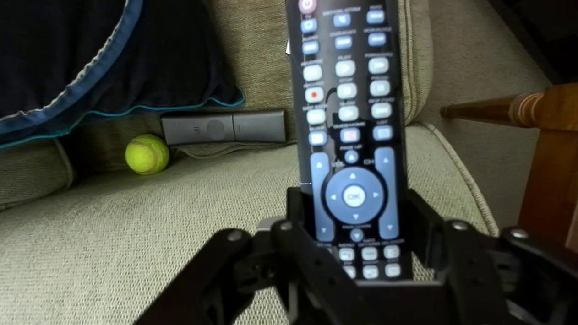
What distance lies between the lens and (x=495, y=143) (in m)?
0.88

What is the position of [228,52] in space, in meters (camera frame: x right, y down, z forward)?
(-0.087, -0.160, 0.489)

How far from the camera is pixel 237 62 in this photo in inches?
19.35

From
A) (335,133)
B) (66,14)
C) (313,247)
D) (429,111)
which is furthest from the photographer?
(429,111)

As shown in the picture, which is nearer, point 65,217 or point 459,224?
point 459,224

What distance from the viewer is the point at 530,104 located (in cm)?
43.8

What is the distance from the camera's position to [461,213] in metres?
0.31

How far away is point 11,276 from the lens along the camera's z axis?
33.2 centimetres

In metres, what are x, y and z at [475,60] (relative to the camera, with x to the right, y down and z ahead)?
(0.469, -0.257, 0.843)

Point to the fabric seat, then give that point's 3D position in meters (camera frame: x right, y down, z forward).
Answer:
(111,235), at (-0.180, 0.074, 0.341)

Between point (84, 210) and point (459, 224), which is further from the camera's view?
point (84, 210)

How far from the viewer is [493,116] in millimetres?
555

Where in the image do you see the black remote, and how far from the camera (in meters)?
[349,112], 0.149 meters

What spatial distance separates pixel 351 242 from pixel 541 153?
37.2cm

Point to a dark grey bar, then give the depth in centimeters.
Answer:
(222, 127), 51.3 centimeters

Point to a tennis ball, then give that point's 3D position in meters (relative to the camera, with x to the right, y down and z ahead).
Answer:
(147, 154), at (-0.214, -0.011, 0.510)

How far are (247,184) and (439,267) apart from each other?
10.62 inches

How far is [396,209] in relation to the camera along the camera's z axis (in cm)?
15.2

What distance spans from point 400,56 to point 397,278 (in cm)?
10.0

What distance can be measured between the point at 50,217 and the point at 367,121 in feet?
1.31

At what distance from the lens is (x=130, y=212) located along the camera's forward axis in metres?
0.36
